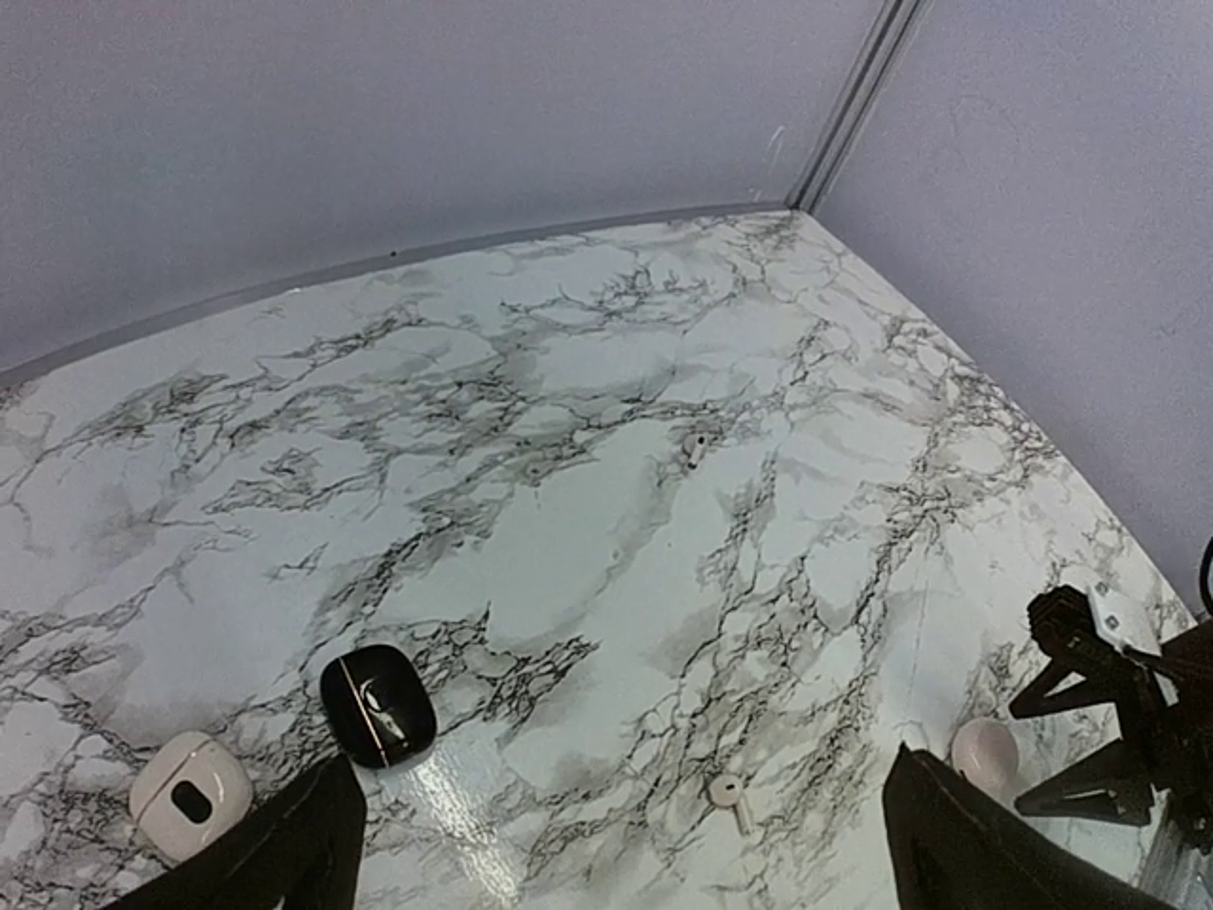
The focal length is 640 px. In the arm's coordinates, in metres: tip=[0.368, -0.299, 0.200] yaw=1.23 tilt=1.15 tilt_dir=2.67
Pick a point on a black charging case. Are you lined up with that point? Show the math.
Black charging case: at (372, 692)
Going straight down, the gripper lands at: (498, 871)
Error right in the image ≈ -0.061 m
Error up in the image ≈ 0.067 m
Image right, in the arm's axes = (cos(yaw), sin(yaw)) = (cos(1.23), sin(1.23)) = (0.334, 0.942)
Image up, in the arm's axes = (-sin(yaw), cos(yaw)) = (-0.942, 0.334)
Move = error right × image right + error up × image up = -0.061 × (0.334, 0.942) + 0.067 × (-0.942, 0.334) = (-0.083, -0.035) m
Goal = tip + move = (0.368, -0.299) + (-0.083, -0.035) = (0.285, -0.334) m
Length of the move = √((-0.083)² + (-0.035)²) = 0.090 m
Lined up (within 0.02 m)? 0.090 ≥ 0.02, so no
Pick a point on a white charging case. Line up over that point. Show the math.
White charging case: at (192, 791)
Going straight down, the gripper lands at: (498, 871)
Error right in the image ≈ -0.129 m
Error up in the image ≈ 0.008 m
Image right, in the arm's axes = (cos(yaw), sin(yaw)) = (cos(1.23), sin(1.23)) = (0.334, 0.942)
Image up, in the arm's axes = (-sin(yaw), cos(yaw)) = (-0.942, 0.334)
Move = error right × image right + error up × image up = -0.129 × (0.334, 0.942) + 0.008 × (-0.942, 0.334) = (-0.051, -0.119) m
Goal = tip + move = (0.368, -0.299) + (-0.051, -0.119) = (0.317, -0.418) m
Length of the move = √((-0.051)² + (-0.119)²) = 0.129 m
Lined up to begin with (within 0.02 m)? 0.129 ≥ 0.02, so no
